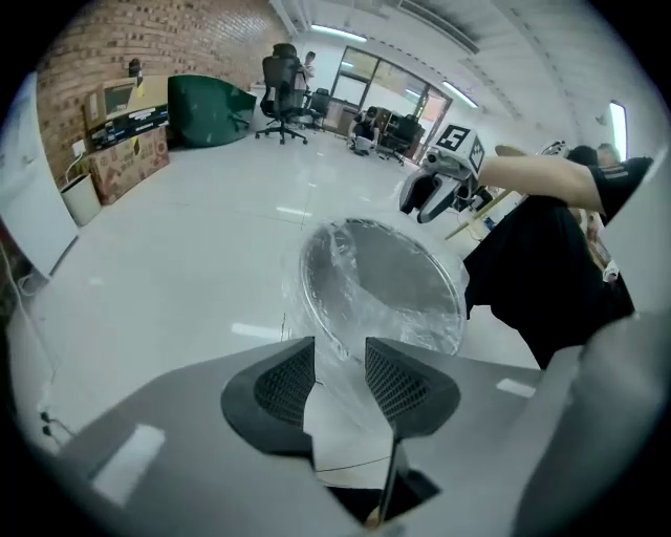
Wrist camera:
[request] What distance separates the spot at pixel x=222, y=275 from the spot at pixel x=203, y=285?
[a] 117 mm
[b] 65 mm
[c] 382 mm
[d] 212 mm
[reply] [b] 65 mm
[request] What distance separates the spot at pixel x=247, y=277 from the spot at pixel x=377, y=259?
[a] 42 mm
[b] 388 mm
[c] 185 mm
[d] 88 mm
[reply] [b] 388 mm
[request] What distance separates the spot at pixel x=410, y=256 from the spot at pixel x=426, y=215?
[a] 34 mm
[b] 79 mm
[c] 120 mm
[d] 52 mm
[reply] [b] 79 mm
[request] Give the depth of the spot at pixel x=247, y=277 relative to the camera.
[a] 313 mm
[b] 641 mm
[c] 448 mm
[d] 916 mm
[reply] [c] 448 mm
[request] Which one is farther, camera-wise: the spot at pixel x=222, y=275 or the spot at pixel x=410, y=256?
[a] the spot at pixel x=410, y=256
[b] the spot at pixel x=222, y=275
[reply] [b] the spot at pixel x=222, y=275
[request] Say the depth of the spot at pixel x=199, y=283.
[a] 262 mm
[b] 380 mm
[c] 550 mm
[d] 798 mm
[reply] [b] 380 mm
